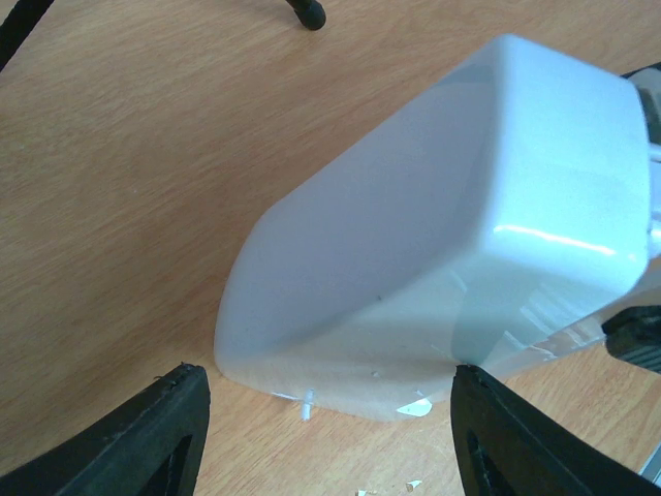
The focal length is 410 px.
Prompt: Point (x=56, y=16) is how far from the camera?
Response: 26.5 centimetres.

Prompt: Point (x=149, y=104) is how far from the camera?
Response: 26.0 centimetres.

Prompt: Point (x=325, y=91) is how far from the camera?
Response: 29.3 centimetres.

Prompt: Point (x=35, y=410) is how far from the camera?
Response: 19.7 centimetres.

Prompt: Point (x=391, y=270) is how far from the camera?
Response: 7.4 centimetres.

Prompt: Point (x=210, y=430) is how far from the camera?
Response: 21.1 centimetres.

